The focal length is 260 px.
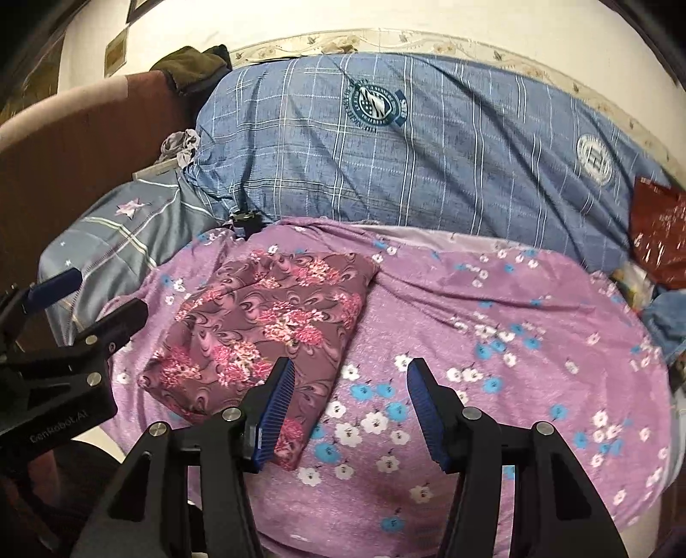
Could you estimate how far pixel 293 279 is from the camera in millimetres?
354

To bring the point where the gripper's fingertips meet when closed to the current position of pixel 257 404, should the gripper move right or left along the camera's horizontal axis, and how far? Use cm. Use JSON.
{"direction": "left", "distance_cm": 3.2}

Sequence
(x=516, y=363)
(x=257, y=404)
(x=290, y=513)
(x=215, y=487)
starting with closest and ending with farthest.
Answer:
1. (x=215, y=487)
2. (x=257, y=404)
3. (x=290, y=513)
4. (x=516, y=363)

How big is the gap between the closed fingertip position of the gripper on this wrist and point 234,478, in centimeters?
8.6

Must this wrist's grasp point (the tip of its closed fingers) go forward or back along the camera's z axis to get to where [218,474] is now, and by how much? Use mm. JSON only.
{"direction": "back", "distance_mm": 80}

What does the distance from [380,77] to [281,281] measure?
49.0cm

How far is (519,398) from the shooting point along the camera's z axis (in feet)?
0.771

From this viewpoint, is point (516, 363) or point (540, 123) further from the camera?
point (540, 123)

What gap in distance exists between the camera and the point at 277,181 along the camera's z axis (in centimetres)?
54.8

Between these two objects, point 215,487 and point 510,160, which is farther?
point 510,160

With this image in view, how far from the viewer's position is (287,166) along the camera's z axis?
534 millimetres

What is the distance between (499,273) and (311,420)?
1.320 ft

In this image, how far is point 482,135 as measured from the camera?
0.415 m

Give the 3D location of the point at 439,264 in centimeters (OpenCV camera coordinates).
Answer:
(16.1, -5.1, 44.0)

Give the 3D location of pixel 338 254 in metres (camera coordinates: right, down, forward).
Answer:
(-0.014, -0.056, 0.375)

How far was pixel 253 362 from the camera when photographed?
9.23 inches

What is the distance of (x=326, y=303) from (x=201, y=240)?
365 millimetres

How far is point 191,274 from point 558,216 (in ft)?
2.426

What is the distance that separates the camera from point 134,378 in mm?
243

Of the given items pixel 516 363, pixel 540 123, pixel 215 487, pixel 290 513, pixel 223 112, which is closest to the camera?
pixel 215 487

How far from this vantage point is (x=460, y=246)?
0.491 metres

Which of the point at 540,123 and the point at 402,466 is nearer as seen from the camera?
the point at 402,466

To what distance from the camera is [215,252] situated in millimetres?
460

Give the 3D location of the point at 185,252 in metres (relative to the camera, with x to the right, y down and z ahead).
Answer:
(-0.314, -0.079, 0.434)

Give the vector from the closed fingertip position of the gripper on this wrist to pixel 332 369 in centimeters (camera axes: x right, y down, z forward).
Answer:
(-1.7, 3.8, 12.2)

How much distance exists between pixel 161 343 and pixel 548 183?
27.70 inches

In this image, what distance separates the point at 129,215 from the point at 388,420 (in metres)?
0.611
